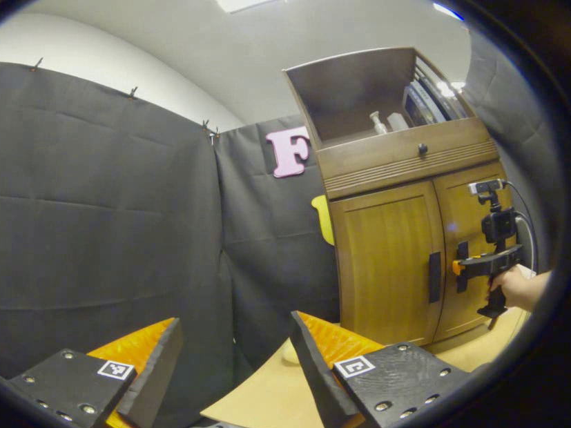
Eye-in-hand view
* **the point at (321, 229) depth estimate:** 121.9 centimetres
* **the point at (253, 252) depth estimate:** 123.1 centimetres
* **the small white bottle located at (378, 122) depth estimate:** 83.2 centimetres
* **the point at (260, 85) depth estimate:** 259.2 centimetres
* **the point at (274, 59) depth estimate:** 211.8 centimetres
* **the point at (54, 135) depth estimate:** 43.5 centimetres
